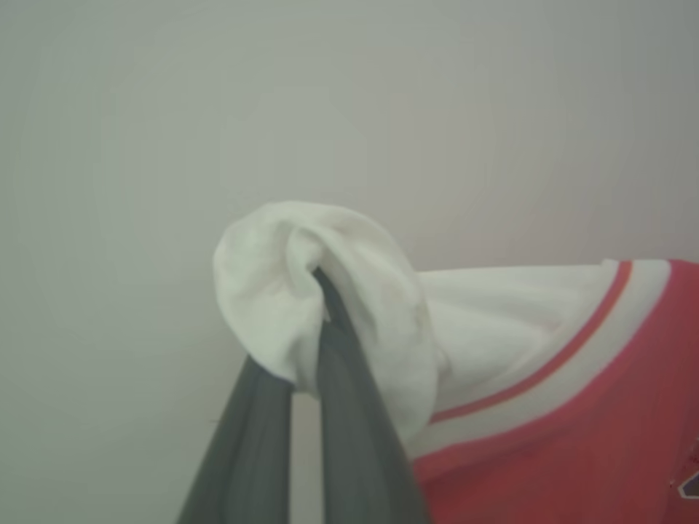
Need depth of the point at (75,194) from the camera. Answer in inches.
around 7.6 inches
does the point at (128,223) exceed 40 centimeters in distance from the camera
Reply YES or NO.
NO
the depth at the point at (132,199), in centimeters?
around 20.2 centimeters
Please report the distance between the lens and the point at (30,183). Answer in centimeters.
around 18.7 centimeters
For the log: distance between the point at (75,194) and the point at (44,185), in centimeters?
around 1.8 centimeters
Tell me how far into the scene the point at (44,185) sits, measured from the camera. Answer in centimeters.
around 18.8 centimeters
